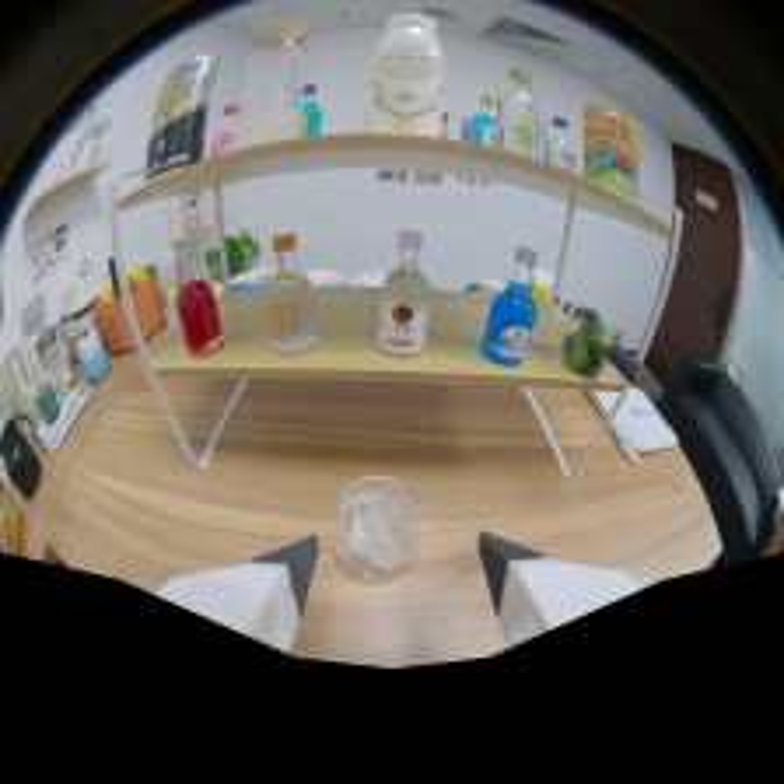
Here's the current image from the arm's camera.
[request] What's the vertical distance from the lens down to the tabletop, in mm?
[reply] 291
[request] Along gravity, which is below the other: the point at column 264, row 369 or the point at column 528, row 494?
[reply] point at column 528, row 494
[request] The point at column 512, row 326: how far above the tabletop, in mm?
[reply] 199
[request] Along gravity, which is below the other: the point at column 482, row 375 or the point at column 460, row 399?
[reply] point at column 460, row 399
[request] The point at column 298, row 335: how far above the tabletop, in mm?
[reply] 179
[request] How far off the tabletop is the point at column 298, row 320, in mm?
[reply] 192
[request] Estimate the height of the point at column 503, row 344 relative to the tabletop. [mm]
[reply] 181
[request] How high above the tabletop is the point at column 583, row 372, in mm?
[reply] 166
